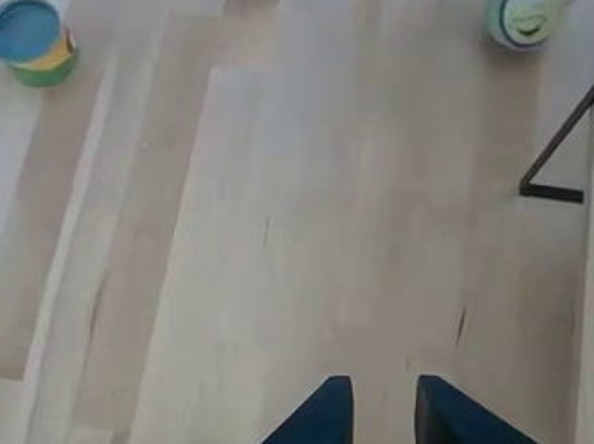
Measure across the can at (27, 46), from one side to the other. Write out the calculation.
Real span: about 5.9 cm
Edges: (9, 65), (58, 15)
Span in the image = sqrt((58 - 9)^2 + (65 - 15)^2) = 70 px
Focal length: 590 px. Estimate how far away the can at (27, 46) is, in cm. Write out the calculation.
Depth = focal length * real span / span in the image = 590 * 5.9 / 70 = 49.7 cm
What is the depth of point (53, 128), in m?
0.50
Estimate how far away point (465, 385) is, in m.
0.44
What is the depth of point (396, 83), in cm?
50.2
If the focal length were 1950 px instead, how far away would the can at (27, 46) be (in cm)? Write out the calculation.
Depth = focal length * real span / span in the image = 1950 * 5.9 / 70 = 164.4 cm
